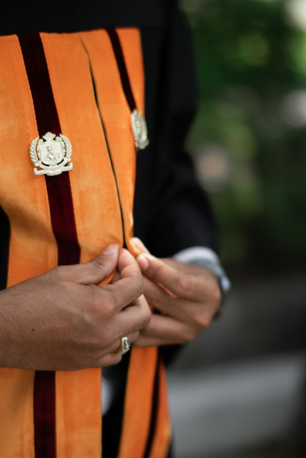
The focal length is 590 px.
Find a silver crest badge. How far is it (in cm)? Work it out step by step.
Location: (51, 154)
Edges: (38, 174), (63, 135)
Size in pixels = √((63 − 38)² + (174 − 135)²) = 46 px
Real size ≈ 4.6 cm
Depth = focal length × real size / size in pixels = 590 × 4.6 / 46 = 59.0 cm
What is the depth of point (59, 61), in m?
0.60
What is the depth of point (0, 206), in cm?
59.3
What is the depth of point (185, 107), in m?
0.79
